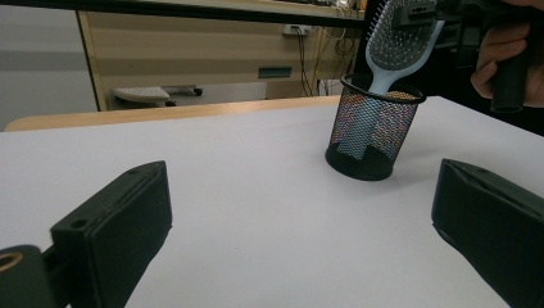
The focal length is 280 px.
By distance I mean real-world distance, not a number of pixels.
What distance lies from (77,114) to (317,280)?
0.414 metres

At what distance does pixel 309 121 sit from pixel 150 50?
3.601 feet

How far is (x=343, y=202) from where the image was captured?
0.275m

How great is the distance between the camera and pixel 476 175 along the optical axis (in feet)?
0.246

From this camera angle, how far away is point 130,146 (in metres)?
0.319

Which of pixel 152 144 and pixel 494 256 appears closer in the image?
pixel 494 256

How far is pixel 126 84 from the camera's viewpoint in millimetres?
1287

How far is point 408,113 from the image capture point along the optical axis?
0.914 feet

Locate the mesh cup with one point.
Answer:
[374,126]

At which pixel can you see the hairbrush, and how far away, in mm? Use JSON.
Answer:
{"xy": [399, 44], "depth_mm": 309}

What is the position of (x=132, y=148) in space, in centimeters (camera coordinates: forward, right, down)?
(31.8, -16.0, -0.7)

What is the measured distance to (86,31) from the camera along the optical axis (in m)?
1.100

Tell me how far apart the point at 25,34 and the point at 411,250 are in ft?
4.510

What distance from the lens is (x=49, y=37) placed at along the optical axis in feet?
3.416

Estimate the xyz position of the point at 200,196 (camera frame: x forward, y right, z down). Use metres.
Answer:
(0.259, -0.067, 0.040)

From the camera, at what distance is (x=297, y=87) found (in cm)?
174.6

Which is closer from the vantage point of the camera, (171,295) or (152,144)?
(171,295)

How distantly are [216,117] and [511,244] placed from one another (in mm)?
385

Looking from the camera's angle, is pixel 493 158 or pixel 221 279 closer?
pixel 221 279
